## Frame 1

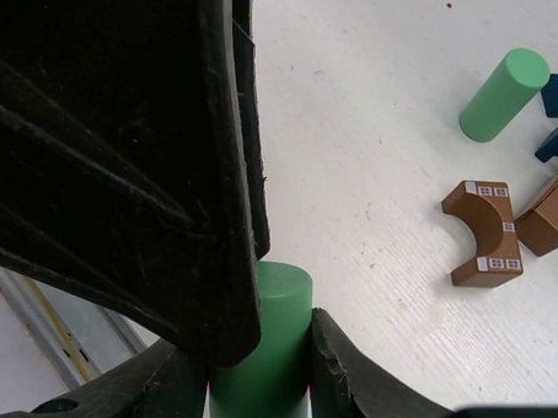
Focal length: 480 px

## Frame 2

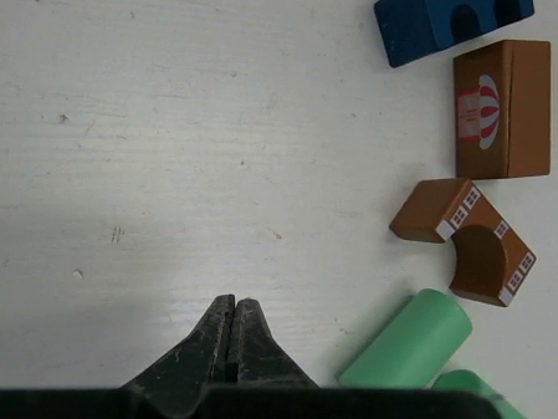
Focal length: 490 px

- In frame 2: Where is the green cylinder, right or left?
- right
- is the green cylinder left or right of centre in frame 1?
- right
